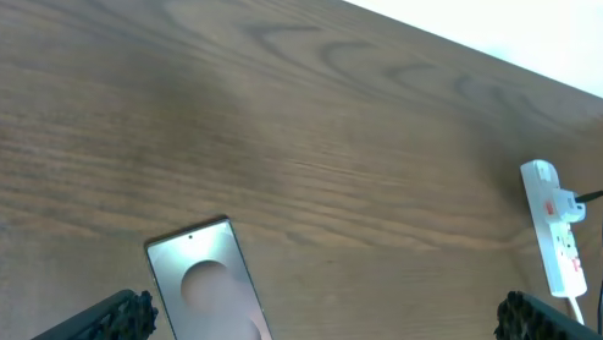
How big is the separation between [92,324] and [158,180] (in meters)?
0.309

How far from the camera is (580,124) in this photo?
757 mm

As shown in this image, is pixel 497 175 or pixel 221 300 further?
pixel 497 175

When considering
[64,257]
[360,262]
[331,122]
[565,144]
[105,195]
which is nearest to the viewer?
[64,257]

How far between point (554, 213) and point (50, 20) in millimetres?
649

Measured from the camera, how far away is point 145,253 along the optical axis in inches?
13.60

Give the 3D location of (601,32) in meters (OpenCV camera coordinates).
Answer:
(0.512, -0.235, 0.642)

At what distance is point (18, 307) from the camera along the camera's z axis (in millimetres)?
298

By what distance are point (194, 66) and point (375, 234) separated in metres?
0.271

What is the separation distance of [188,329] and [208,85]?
0.241 metres

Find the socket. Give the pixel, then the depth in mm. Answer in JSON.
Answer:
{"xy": [556, 241], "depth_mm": 554}

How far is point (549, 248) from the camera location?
555 millimetres

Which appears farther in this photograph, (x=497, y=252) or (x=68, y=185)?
(x=497, y=252)

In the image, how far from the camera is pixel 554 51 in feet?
2.274

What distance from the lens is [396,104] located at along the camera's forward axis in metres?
0.542

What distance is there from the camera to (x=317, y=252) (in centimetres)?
41.4

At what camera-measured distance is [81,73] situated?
375mm

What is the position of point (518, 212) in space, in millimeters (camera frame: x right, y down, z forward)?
(328, 64, 578)
